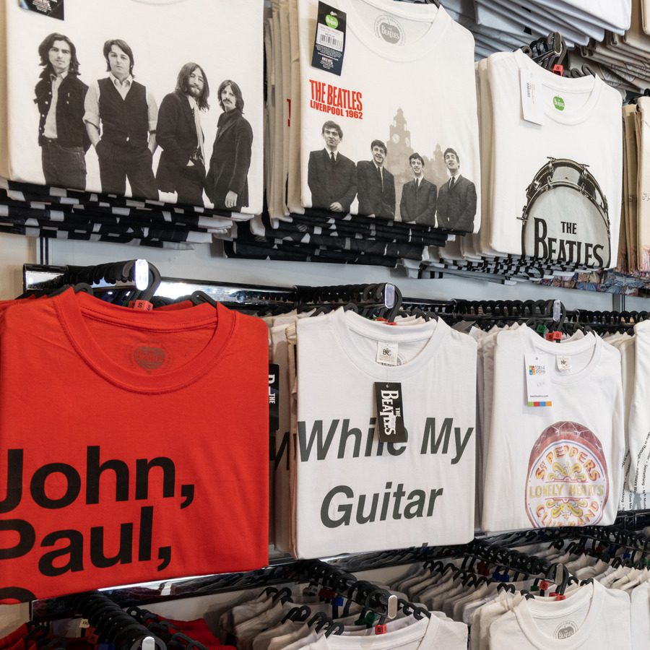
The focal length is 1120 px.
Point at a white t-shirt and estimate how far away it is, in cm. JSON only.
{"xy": [353, 452], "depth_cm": 149.1}
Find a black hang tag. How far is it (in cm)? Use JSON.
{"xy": [274, 397], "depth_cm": 147.2}
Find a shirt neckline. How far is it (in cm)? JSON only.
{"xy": [149, 322], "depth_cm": 134.2}
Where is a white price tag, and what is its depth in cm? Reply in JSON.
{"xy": [531, 97], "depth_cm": 179.1}
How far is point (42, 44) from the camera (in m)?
1.322
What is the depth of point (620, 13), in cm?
201.2
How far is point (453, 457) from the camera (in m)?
1.595
